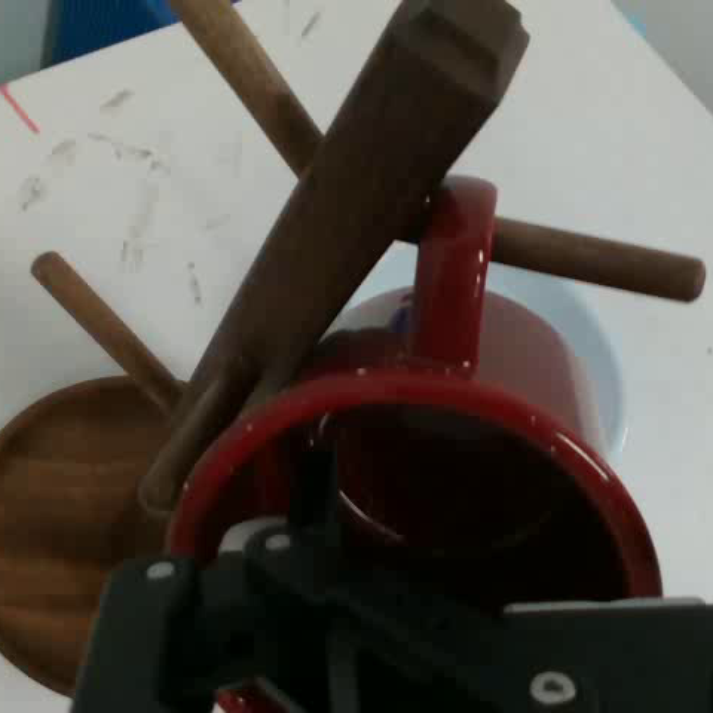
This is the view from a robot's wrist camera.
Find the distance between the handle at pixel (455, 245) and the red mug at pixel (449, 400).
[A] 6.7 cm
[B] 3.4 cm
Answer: [B] 3.4 cm
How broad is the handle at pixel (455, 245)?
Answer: 1.4 cm.
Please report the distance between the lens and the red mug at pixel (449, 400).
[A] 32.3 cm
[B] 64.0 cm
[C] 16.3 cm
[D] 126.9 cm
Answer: [C] 16.3 cm
